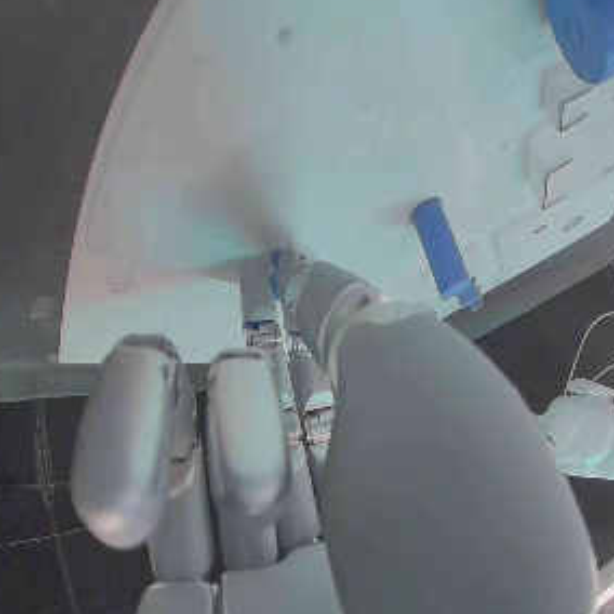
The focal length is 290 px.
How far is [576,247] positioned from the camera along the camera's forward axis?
29.2cm

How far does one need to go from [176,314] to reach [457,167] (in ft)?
0.575

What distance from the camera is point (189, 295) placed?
0.168 meters

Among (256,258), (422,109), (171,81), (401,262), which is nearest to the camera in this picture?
(171,81)

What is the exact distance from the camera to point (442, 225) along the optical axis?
5.14 inches

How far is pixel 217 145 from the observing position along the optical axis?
3.92 inches

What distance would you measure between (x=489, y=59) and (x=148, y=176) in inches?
5.07

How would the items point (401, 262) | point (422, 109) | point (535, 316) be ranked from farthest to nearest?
1. point (535, 316)
2. point (401, 262)
3. point (422, 109)

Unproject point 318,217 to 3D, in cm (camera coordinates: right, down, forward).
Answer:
(0.5, -3.6, 14.6)

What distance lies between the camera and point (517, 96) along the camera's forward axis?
0.318 ft

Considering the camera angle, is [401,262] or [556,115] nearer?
[556,115]

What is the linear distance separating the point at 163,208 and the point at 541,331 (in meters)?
0.788

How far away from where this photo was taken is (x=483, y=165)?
0.437ft

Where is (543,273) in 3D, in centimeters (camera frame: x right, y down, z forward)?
(35.5, -5.5, 35.3)

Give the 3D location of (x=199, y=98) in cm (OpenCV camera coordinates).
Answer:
(-3.5, -5.2, 8.4)

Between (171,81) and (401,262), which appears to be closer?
(171,81)

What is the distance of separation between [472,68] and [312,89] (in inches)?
2.37

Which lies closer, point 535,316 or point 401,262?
point 401,262

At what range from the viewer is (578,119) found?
91mm

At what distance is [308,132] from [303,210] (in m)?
0.038

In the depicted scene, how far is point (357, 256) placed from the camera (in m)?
0.184

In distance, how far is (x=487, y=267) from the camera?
0.247 m

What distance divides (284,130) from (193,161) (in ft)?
0.109
